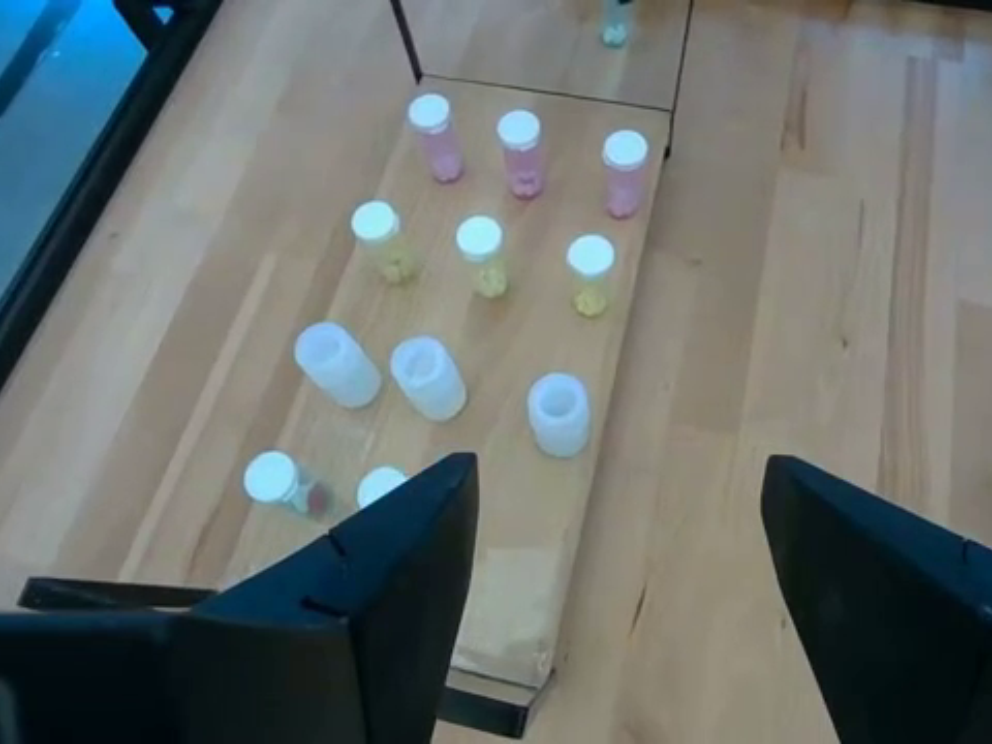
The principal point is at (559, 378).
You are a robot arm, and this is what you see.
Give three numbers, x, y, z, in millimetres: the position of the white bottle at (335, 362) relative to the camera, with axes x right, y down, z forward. [-125, -8, 372]
